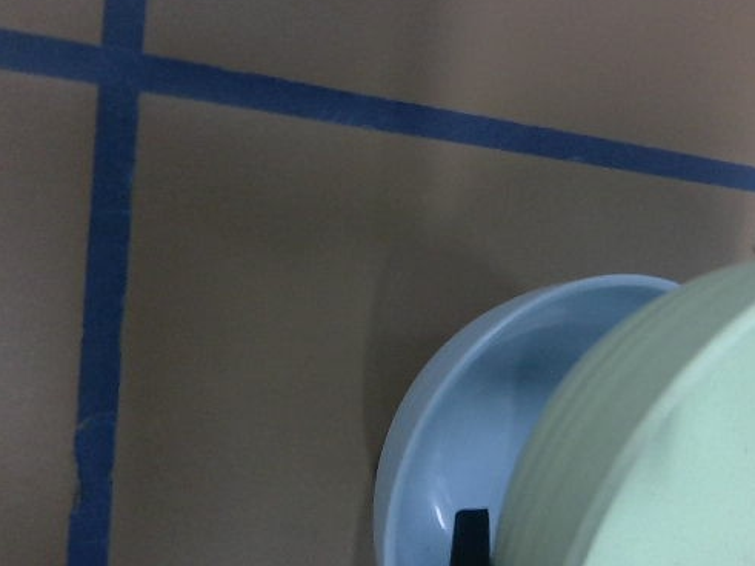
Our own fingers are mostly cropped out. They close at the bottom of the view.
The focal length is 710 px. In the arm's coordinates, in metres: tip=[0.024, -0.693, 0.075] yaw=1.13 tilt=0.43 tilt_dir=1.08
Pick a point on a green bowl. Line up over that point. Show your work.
Green bowl: pixel (732, 454)
Going straight down, the gripper lands at: (407, 471)
Error right in the picture ≈ 0.062 m
Error up in the picture ≈ 0.016 m
Picture right, in the arm's axes = (cos(yaw), sin(yaw)) = (cos(1.13), sin(1.13)) = (0.427, 0.904)
Picture up, in the arm's axes = (-sin(yaw), cos(yaw)) = (-0.904, 0.427)
Move = error right * picture right + error up * picture up = 0.062 * (0.427, 0.904) + 0.016 * (-0.904, 0.427) = (0.012, 0.063) m
Goal = tip + move = (0.024, -0.693) + (0.012, 0.063) = (0.036, -0.630) m
Distance to move = sqrt(0.012^2 + 0.063^2) = 0.064 m
Lined up before moving (within 0.02 m)? 0.064 >= 0.02, so no
